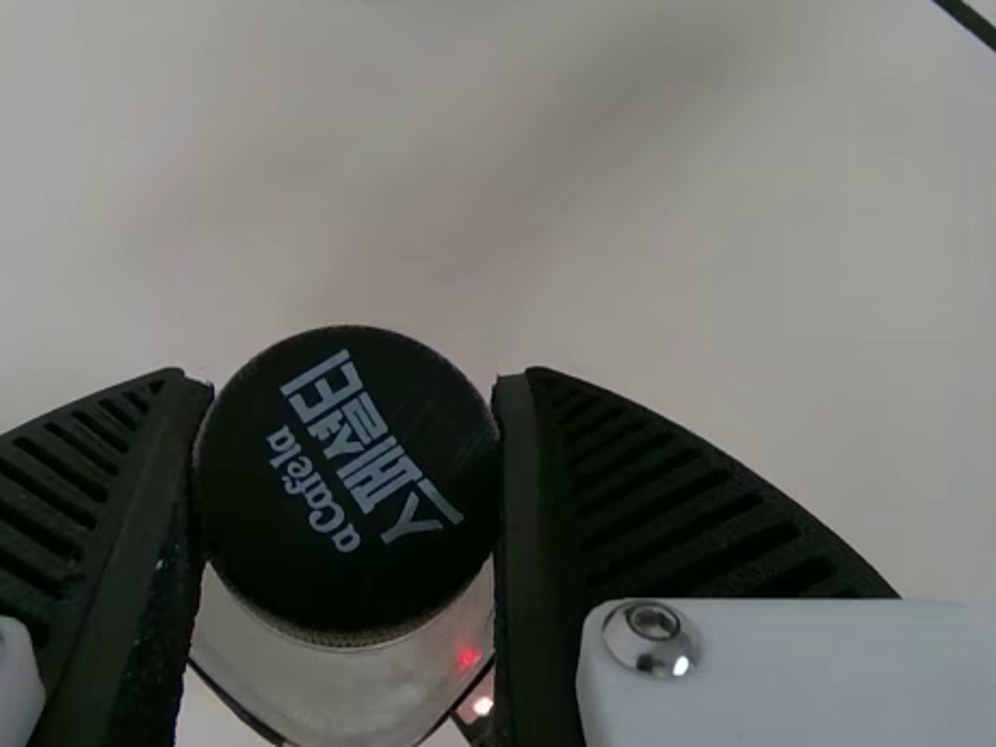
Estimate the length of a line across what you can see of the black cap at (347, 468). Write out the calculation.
True span ≈ 4.0 cm
Edges: (347, 328), (347, 639)
Span in the image = 639 - 328 = 311 px
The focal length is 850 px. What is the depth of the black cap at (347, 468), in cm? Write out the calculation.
Depth = focal length · true span / span in the image = 850 · 4.0 / 311 = 10.9 cm
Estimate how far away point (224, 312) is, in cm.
33.3
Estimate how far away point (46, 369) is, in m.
0.314
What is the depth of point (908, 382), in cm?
36.4
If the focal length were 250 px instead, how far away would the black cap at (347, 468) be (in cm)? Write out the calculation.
Depth = focal length · true span / span in the image = 250 · 4.0 / 311 = 3.2 cm
